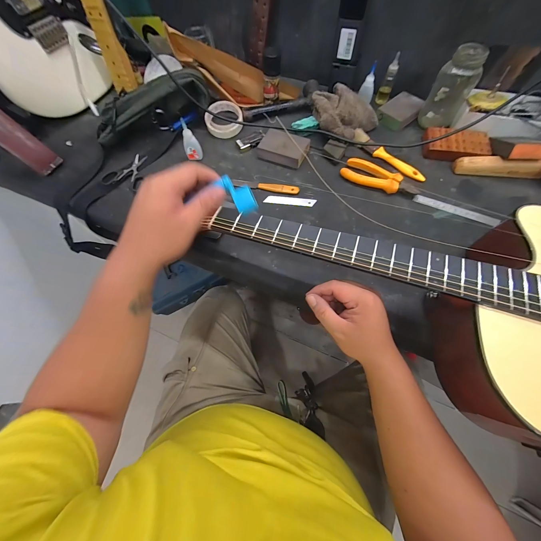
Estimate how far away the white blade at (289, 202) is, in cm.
47.4
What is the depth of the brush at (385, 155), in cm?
49.8
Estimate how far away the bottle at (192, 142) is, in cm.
49.1
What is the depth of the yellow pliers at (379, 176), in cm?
46.8
